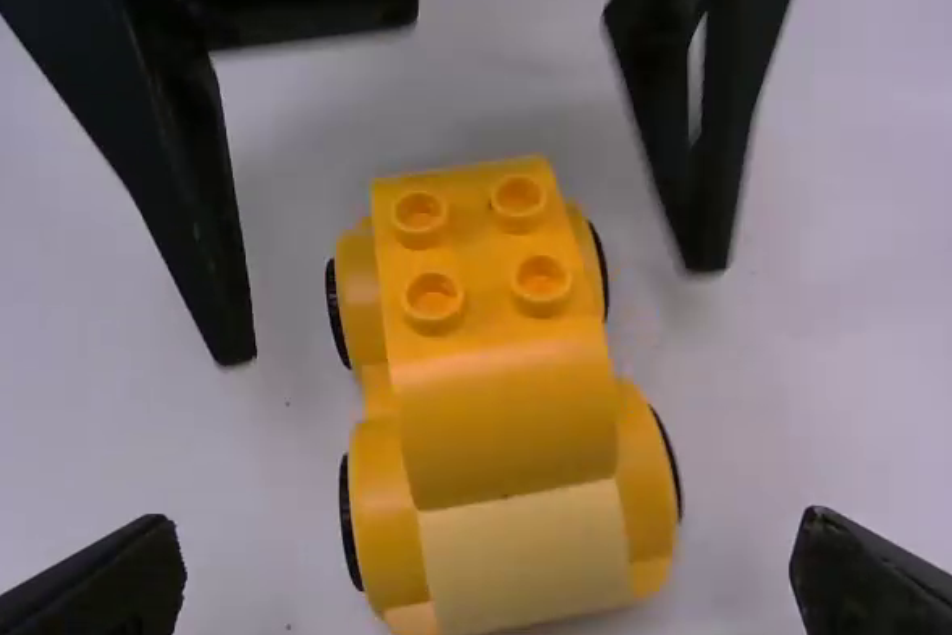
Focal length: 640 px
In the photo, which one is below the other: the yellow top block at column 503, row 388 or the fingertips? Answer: the fingertips
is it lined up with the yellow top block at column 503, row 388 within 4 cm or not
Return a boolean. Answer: true
